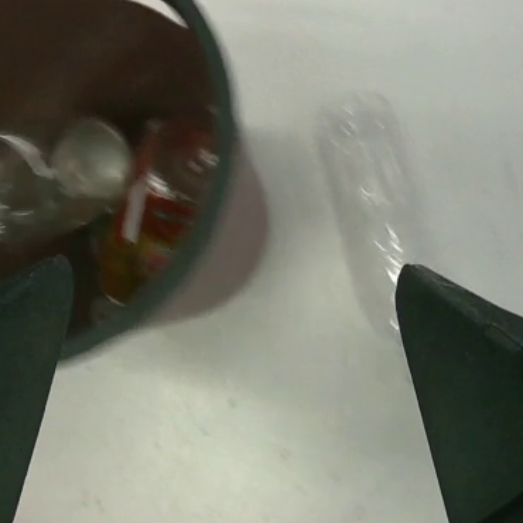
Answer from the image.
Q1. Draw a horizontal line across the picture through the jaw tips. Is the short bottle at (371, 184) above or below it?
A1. The short bottle at (371, 184) appears above the jaw tips in the picture.

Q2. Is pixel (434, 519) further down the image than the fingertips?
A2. Yes.

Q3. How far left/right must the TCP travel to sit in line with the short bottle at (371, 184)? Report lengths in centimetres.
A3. Probably 10.2 centimetres right.

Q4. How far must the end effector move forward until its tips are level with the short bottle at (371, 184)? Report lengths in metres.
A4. 0.215 metres in the pointing direction.

